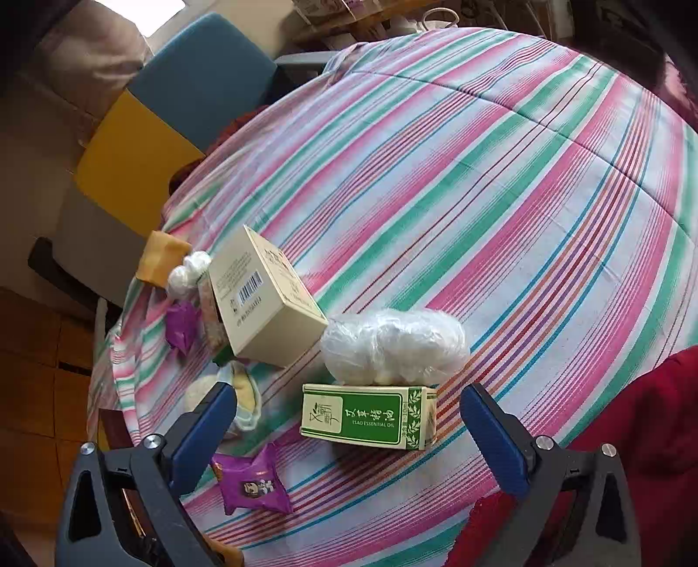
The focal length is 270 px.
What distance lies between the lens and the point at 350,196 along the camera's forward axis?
218mm

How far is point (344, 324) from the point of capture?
5.38 inches

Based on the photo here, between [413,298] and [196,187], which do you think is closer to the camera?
[413,298]

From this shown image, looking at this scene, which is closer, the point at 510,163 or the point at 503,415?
the point at 503,415

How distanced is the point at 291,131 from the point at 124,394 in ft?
1.60

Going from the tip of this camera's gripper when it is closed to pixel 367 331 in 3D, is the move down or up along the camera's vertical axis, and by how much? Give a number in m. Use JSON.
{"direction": "up", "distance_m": 0.024}

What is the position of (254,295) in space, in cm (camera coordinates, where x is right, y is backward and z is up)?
(-5.8, -16.1, 0.6)

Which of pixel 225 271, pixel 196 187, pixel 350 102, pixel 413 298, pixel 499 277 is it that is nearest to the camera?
pixel 499 277

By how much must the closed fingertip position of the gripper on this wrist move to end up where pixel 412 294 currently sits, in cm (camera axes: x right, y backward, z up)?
(4.0, -3.6, 4.3)

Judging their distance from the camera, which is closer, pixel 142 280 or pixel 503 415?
pixel 503 415

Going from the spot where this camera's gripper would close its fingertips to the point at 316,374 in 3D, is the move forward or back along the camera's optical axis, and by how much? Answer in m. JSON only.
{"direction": "forward", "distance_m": 0.051}

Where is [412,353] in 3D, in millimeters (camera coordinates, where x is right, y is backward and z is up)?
(30, -119, -22)

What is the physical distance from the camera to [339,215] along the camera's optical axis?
21.7 cm

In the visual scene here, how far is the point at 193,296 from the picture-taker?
28.3 cm

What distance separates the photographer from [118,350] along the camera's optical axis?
37.5cm

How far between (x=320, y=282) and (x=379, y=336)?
0.299 ft

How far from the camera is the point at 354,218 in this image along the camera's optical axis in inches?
8.16

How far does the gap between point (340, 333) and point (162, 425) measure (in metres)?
0.29

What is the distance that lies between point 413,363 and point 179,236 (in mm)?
390

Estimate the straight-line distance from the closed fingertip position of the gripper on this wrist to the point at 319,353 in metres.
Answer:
0.06

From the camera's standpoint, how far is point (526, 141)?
0.15 metres

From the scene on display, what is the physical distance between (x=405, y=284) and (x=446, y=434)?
0.10m

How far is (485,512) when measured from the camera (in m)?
0.09

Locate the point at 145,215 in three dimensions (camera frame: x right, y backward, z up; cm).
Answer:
(-70.2, -70.1, 31.3)

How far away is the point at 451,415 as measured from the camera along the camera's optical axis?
0.13 metres

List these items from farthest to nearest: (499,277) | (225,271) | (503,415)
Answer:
1. (225,271)
2. (499,277)
3. (503,415)

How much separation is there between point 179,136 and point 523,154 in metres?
0.90
